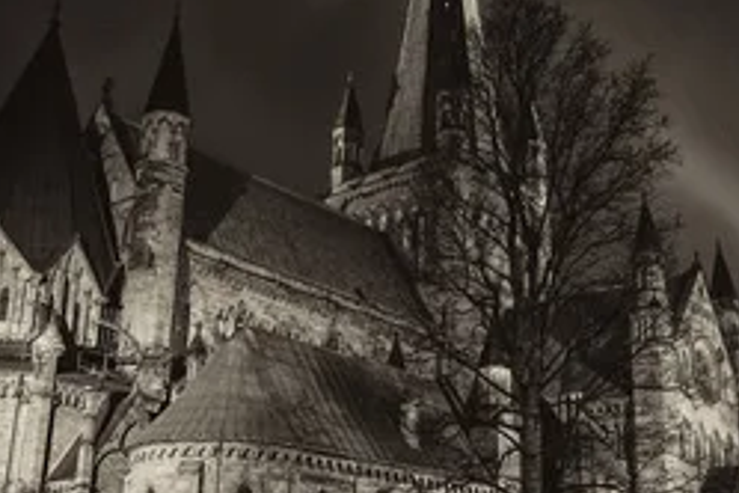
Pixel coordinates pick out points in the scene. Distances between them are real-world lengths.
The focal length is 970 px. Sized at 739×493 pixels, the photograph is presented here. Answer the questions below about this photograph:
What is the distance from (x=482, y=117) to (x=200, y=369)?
14.5 m

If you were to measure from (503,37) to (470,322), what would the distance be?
2332 cm

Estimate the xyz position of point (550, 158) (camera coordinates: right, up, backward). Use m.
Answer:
(4.10, 1.96, -21.79)

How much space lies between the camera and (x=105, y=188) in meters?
43.4

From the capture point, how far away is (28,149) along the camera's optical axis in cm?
4204

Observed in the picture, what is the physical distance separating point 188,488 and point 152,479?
1.27 meters

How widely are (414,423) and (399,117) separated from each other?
30593 millimetres

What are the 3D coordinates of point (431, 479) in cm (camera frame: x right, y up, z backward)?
(204, -758, -3104)

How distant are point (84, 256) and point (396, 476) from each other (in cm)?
1592

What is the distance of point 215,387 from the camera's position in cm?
2971

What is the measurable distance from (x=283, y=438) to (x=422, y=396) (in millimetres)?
8722

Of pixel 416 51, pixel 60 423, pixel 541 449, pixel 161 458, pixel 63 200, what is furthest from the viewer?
pixel 416 51

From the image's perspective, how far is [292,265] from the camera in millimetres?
44509

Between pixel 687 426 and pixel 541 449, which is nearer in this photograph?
pixel 541 449

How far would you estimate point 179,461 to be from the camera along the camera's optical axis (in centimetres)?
2751

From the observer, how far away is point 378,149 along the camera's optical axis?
201ft

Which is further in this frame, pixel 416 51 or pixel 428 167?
pixel 416 51

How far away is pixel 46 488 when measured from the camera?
108 feet

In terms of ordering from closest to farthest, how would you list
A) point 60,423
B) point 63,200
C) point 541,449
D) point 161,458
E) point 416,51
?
1. point 541,449
2. point 161,458
3. point 60,423
4. point 63,200
5. point 416,51

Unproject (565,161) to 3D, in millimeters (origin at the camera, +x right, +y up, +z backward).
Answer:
(4442, 1896, -21792)

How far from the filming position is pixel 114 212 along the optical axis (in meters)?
42.5

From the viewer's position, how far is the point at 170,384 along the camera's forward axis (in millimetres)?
34186
